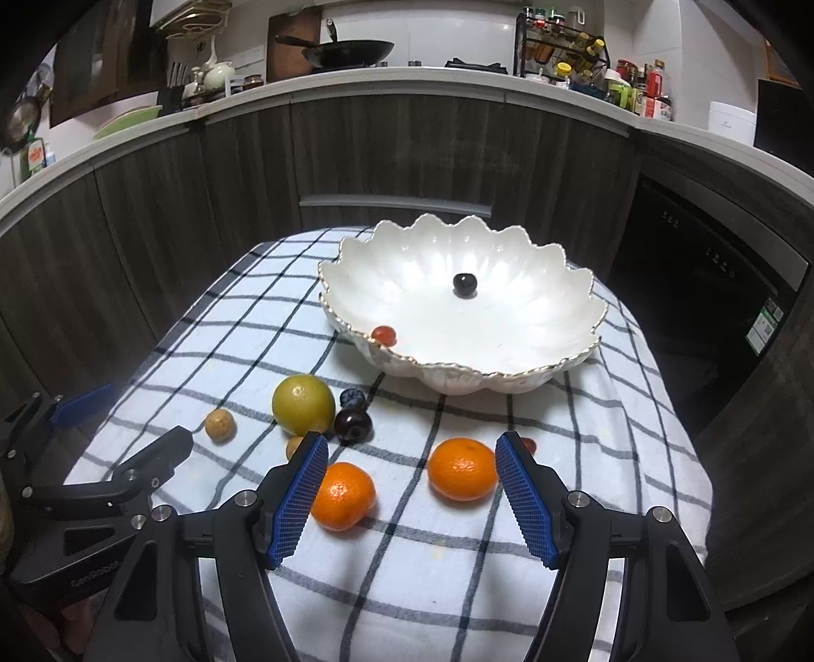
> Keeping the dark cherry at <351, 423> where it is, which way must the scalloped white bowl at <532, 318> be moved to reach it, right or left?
left
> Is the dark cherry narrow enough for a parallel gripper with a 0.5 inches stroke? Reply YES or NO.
NO.
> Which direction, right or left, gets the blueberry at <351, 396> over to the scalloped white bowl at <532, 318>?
right
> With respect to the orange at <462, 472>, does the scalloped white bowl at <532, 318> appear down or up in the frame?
up
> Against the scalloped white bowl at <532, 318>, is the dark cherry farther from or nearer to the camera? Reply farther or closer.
closer
